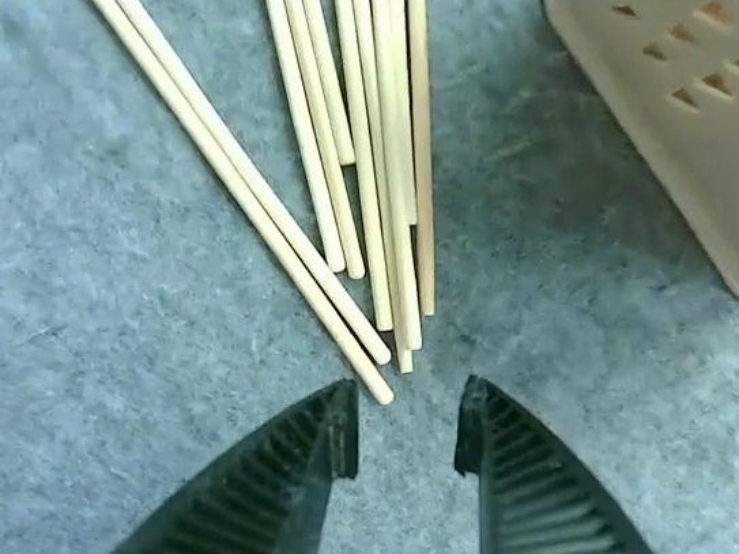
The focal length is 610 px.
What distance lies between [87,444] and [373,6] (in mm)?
170

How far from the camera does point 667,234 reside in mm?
211

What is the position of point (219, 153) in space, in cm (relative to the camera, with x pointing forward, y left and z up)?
(19.8, 4.8, 3.9)

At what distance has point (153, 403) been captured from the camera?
0.666 ft

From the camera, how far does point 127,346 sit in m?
0.200

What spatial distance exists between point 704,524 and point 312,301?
16.0 centimetres

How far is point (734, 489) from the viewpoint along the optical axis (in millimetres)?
214

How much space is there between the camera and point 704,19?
0.151 meters

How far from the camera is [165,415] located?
204 millimetres

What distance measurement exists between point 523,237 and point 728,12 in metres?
0.088

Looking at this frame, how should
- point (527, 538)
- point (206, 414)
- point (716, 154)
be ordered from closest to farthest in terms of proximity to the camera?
point (527, 538), point (716, 154), point (206, 414)

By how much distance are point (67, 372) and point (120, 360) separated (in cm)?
1.6

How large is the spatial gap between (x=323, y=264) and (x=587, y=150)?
0.099 metres

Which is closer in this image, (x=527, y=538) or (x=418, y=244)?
(x=527, y=538)

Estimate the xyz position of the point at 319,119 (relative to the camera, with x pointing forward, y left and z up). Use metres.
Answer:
(0.201, 0.016, 0.051)

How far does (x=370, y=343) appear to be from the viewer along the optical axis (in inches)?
8.00

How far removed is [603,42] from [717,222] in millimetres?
71

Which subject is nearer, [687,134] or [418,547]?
[687,134]

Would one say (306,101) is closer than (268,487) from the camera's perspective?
No

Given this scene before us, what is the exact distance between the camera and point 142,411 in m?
0.203

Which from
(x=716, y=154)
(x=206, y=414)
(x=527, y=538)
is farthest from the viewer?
(x=206, y=414)

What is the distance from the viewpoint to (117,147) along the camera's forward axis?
0.655 ft

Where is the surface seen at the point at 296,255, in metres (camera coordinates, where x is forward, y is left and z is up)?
(0.202, 0.024, 0.007)
